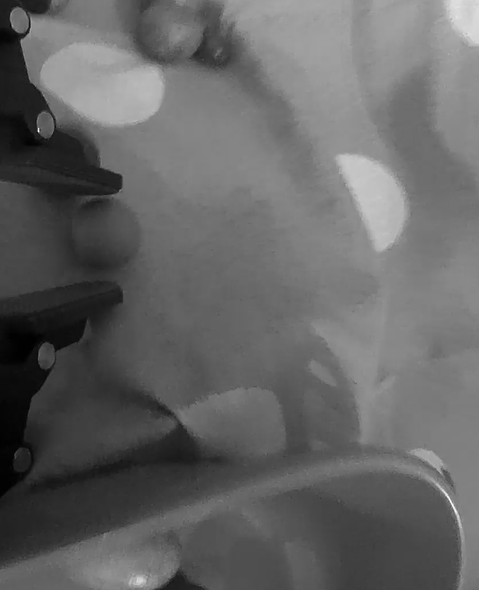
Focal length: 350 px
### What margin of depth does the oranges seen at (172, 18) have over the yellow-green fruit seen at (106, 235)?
roughly 5.0 centimeters

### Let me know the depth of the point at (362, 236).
roughly 18.3 centimeters

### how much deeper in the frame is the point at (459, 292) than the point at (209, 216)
roughly 4.2 centimeters

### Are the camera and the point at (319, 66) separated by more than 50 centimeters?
no

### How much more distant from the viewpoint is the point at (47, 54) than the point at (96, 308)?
roughly 3.7 centimeters

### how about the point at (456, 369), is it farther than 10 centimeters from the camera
yes

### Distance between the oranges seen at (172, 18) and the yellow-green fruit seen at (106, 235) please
roughly 14.9 centimeters

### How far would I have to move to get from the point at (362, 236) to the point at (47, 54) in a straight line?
roughly 19.8 centimeters

